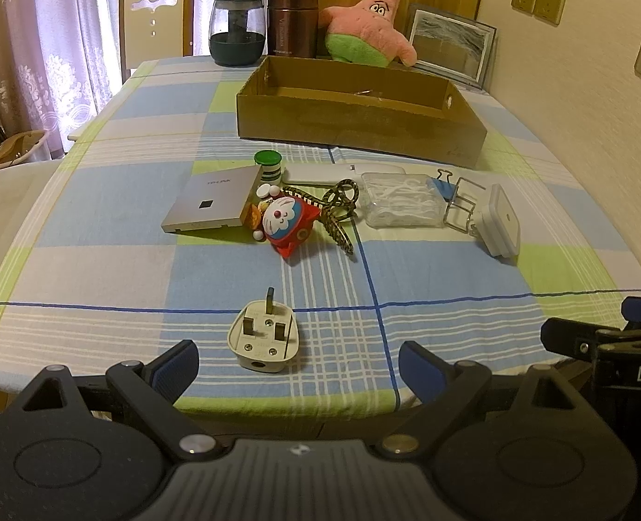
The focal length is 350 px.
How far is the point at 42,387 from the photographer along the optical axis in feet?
0.218

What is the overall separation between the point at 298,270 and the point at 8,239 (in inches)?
31.47

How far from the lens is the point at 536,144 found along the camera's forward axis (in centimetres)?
55.8

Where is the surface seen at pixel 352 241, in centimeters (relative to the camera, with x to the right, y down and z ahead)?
(3.1, -1.8, 33.3)

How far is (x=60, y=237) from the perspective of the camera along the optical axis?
28.8cm

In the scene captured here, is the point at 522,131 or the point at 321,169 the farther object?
the point at 522,131

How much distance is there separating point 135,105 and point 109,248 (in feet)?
1.175

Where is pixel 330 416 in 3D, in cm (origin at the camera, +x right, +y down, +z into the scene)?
(0.8, 10.9, 22.6)

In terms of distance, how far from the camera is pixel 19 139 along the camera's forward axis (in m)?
1.322

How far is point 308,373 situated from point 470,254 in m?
0.209

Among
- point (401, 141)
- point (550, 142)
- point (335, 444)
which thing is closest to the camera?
point (335, 444)

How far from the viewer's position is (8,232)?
1.979 ft

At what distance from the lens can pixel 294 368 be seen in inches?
9.40

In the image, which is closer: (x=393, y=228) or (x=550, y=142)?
(x=393, y=228)

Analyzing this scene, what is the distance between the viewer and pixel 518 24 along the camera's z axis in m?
0.549

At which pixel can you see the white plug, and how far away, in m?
(264, 340), 0.230 m

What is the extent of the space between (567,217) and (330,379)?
16.50 inches

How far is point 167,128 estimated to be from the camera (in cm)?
44.8
